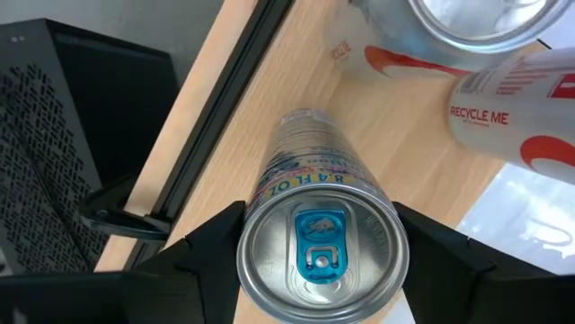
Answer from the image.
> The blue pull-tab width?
0.014 m
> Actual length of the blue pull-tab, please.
0.022 m
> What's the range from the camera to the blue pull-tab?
0.083 m
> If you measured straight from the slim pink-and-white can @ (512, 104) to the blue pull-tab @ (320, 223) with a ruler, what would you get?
0.126 m
